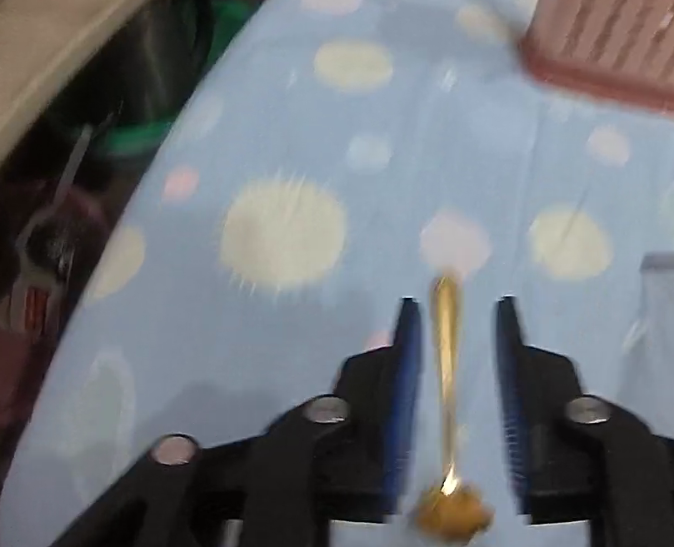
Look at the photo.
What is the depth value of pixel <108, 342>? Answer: Looks like 0.217 m.
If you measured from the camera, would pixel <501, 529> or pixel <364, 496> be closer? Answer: Pixel <364, 496> is nearer.
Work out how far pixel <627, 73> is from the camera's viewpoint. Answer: Somewhere near 0.286 m.
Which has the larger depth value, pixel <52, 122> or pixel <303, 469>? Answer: Farther: pixel <52, 122>
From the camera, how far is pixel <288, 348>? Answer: That's 0.218 m.
